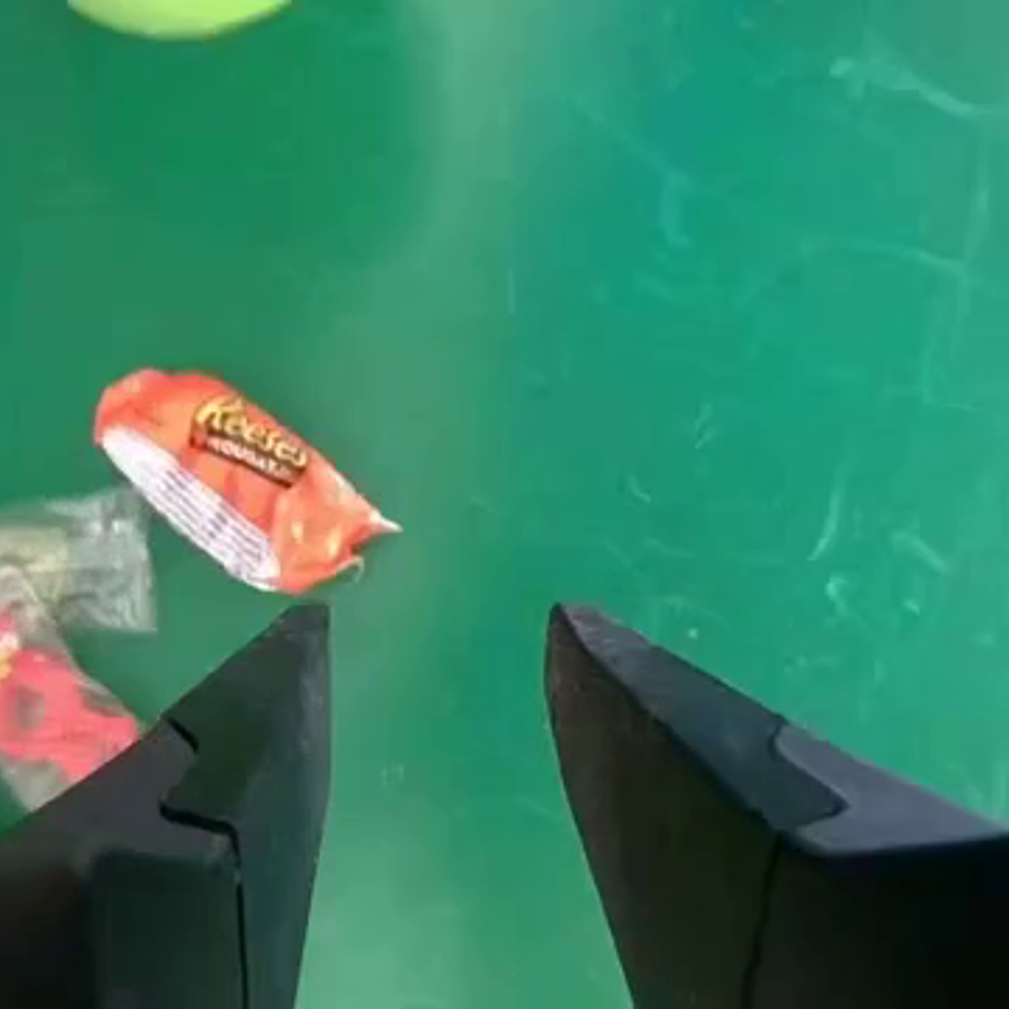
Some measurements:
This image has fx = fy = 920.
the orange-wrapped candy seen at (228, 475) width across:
35 mm
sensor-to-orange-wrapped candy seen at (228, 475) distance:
225 mm
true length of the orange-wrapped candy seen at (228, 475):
75 mm
